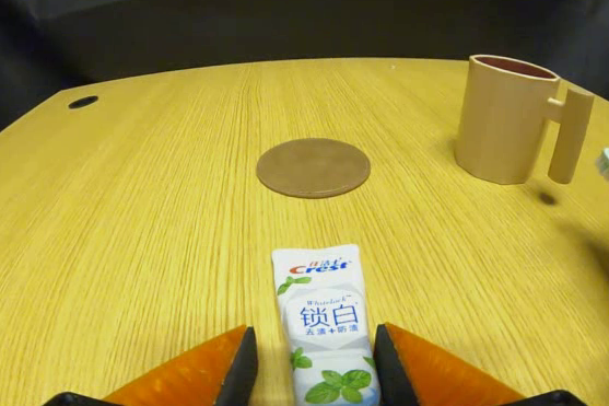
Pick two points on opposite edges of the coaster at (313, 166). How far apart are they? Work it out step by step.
Actual size ≈ 9.4 cm
Edge pixels: (256, 168), (371, 168)
Size in pixels = 371 - 256 = 115 px
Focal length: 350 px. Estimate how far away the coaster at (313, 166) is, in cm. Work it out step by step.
Depth = focal length × actual size / size in pixels = 350 × 9.4 / 115 = 28.6 cm
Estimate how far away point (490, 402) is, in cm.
8.1
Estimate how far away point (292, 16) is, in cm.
55.1
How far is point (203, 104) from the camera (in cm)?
42.8
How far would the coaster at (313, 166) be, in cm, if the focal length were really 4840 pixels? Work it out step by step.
Depth = focal length × actual size / size in pixels = 4840 × 9.4 / 115 = 395.6 cm
